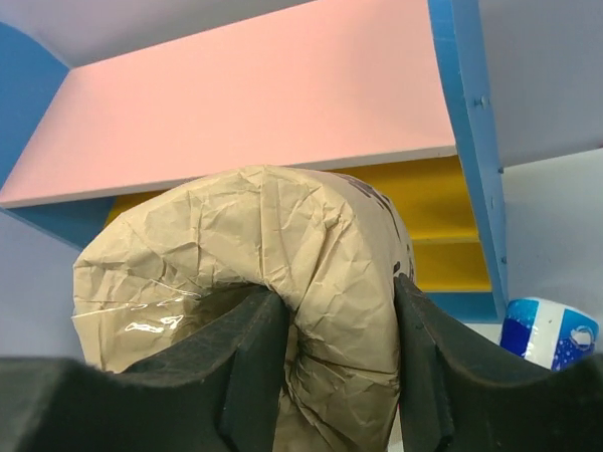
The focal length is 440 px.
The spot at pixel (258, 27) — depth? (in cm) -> 44.1 cm
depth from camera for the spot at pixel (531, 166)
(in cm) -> 67.5 cm
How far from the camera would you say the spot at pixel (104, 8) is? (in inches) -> 20.7 in
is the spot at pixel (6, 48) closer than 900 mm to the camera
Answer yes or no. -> yes
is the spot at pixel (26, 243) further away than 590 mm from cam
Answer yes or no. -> yes
